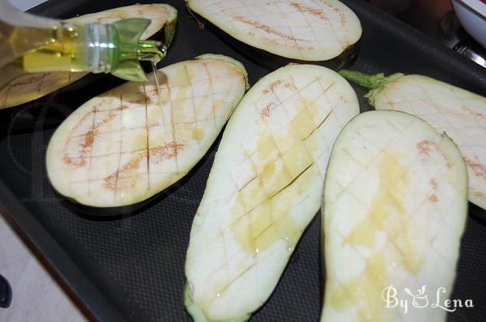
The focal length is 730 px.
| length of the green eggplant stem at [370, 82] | 4.9 cm. |
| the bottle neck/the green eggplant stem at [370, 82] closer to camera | The bottle neck. |
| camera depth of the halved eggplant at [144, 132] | 50.8 cm. |
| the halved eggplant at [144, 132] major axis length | 15.4 cm. |
